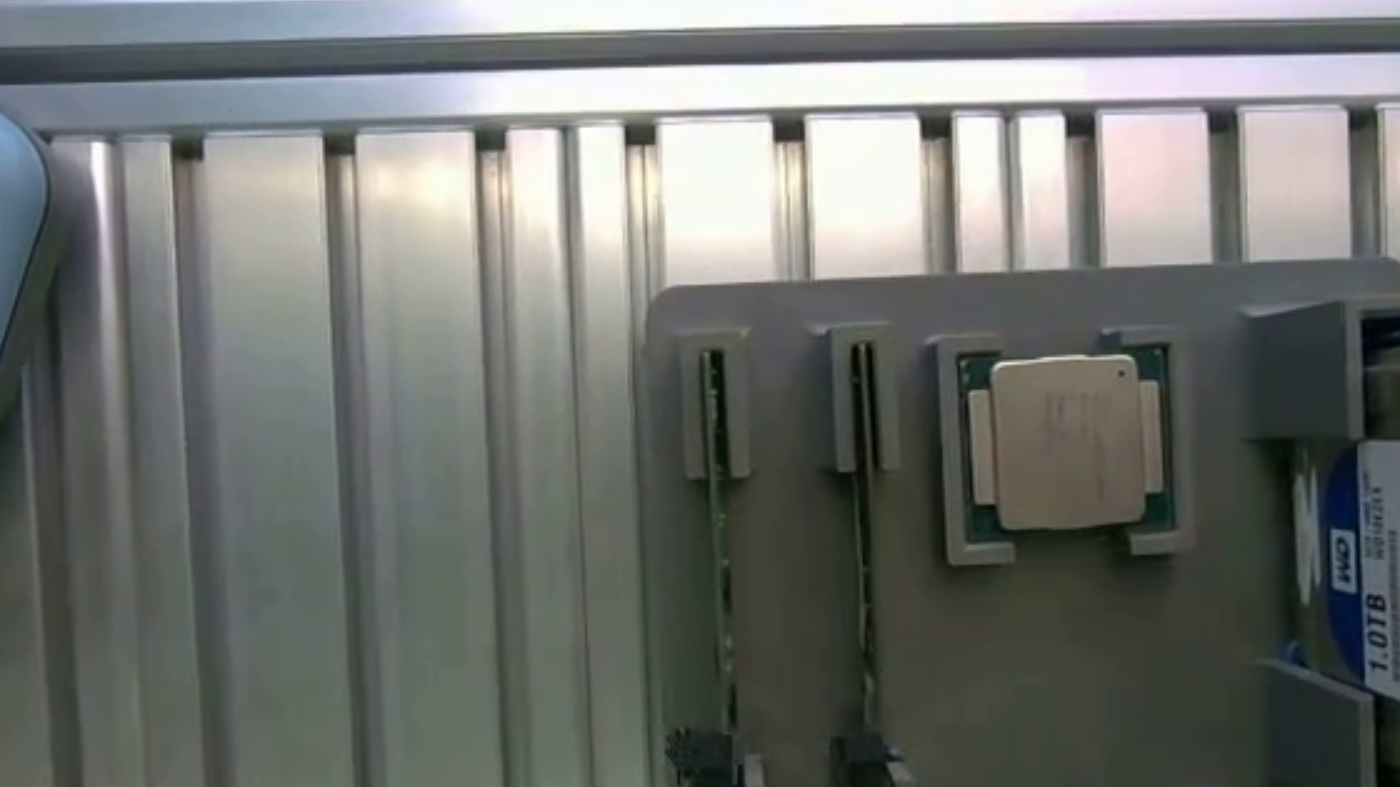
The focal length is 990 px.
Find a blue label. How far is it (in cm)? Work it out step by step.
Position in the image: (1338, 508)
Edge pixels: (1338, 458), (1344, 658)
Apparent span = √((1344 − 1338)² + (658 − 458)²) = 200 px
Physical span ≈ 4.9 cm
Distance from the camera = focal length × physical span ÷ apparent span = 990 × 4.9 ÷ 200 = 24.3 cm
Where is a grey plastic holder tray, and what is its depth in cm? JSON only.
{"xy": [1073, 675], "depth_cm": 26.2}
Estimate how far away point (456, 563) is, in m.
0.263
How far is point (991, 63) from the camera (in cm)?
26.6
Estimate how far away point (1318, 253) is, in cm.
26.9
